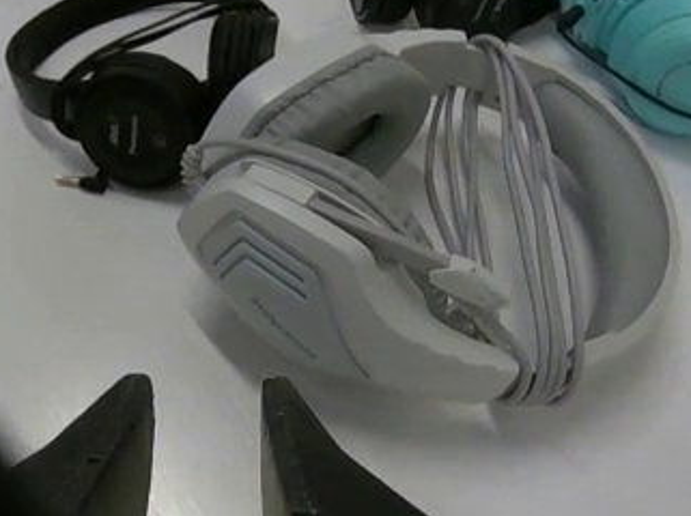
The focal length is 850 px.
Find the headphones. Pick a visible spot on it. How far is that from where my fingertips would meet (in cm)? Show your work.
Where the fingertips would meet: pixel (203, 397), depth ≈ 14.9 cm
Headphones: pixel (128, 102), depth ≈ 41.3 cm
Ahead = object depth − fingertip depth = 41.3 − 14.9 = 26.4 cm
Right of the fingertips ≈ -4.7 cm
Down from the fingertips ≈ -11.0 cm
Total distance = √(ahead² + right² + down²) = √(26.4² + (-4.7)² + (-11.0)²) = 29.0 cm
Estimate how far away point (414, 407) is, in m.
0.374
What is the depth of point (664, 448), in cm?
36.0
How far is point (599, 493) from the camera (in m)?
0.349
